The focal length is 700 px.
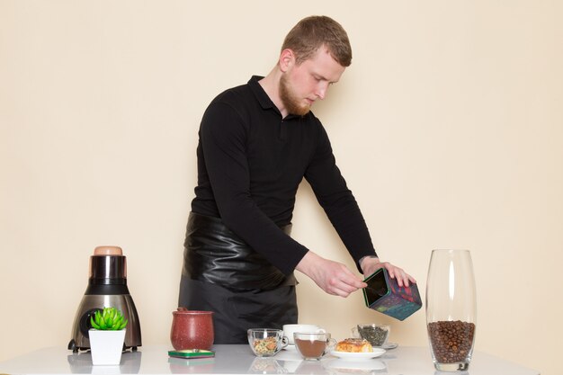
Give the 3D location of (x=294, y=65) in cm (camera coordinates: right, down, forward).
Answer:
(4, -41, 235)

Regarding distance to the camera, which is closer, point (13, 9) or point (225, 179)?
point (225, 179)

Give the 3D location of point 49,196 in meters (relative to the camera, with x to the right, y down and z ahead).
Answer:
(-0.94, 0.04, 2.82)

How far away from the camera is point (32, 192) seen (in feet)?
9.26

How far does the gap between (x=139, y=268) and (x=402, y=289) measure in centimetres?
129

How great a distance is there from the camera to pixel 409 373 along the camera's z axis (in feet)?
4.98

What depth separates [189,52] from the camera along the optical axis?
2.86 m

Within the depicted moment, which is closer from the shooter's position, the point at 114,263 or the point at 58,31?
the point at 114,263

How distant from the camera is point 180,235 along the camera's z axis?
9.25ft

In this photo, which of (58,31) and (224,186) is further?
(58,31)

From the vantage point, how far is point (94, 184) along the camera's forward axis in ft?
9.28

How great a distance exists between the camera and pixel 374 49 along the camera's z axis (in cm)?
287

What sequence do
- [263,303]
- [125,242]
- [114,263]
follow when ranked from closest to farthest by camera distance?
[114,263] → [263,303] → [125,242]

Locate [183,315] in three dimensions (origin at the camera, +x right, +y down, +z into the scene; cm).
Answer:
(-25, 33, 178)

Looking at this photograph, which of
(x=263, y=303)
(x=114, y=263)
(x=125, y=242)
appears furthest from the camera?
(x=125, y=242)

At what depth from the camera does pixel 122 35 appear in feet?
9.40

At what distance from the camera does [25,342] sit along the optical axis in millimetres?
2799

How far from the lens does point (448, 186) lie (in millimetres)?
2830

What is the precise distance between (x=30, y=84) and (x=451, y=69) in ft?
5.65

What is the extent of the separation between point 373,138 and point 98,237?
1184 mm

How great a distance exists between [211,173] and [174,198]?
689 mm

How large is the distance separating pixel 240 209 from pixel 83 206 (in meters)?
1.00

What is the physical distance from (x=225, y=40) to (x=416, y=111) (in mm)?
835
